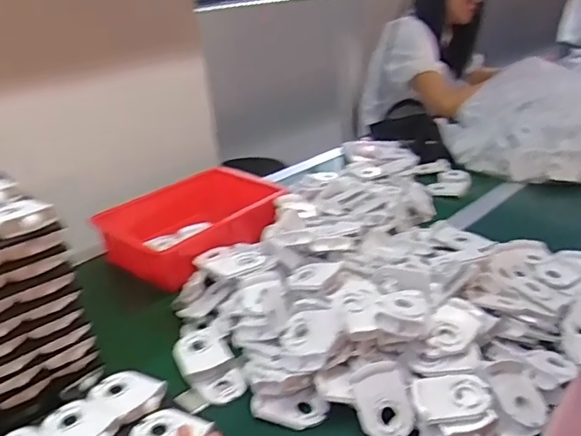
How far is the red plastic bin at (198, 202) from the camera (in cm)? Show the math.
Edge pixels: (108, 261), (283, 191)
True size ≈ 33.8 cm
Size in the image = sqrt((283 - 108)^2 + (261 - 191)^2) = 188 px
Focal length ≈ 530 px
Depth = focal length * true size / size in the image = 530 * 33.8 / 188 = 95.3 cm
